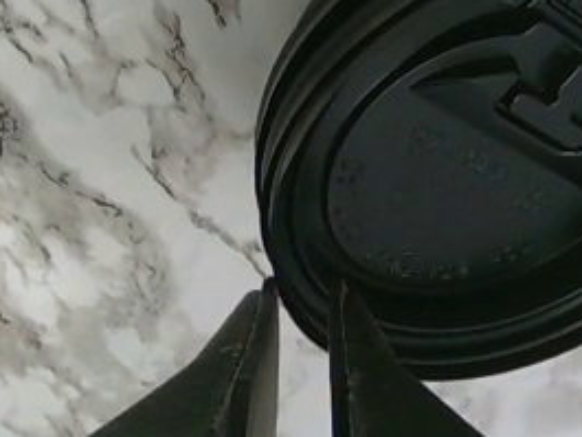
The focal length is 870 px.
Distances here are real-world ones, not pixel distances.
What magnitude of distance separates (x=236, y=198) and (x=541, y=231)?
0.212ft

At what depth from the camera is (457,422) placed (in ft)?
0.288

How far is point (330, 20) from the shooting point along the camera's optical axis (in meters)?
0.141

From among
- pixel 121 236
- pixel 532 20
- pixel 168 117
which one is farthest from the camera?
pixel 121 236

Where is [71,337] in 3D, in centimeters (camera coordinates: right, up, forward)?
(-5.2, -2.8, 21.1)

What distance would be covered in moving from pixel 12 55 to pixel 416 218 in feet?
0.265

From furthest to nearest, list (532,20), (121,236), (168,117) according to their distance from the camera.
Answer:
(121,236), (168,117), (532,20)

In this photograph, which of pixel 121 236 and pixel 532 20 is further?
pixel 121 236

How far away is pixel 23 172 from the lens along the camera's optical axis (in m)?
0.174

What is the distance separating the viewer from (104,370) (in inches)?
8.69

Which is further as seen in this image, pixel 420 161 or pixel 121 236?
pixel 121 236

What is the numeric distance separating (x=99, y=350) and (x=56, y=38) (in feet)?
0.291

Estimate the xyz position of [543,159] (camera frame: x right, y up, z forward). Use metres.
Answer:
(0.049, 0.011, 0.163)

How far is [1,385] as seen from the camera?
0.724 ft

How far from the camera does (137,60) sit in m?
0.159

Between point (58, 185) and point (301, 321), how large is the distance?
5.7 centimetres

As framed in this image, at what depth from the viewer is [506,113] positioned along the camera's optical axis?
0.154 metres

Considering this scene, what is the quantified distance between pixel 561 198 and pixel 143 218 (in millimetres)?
87

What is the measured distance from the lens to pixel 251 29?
156 millimetres

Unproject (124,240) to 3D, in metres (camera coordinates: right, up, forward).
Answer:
(-0.036, -0.005, 0.190)

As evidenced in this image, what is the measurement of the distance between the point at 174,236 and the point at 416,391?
0.334 ft

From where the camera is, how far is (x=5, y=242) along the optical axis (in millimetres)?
187
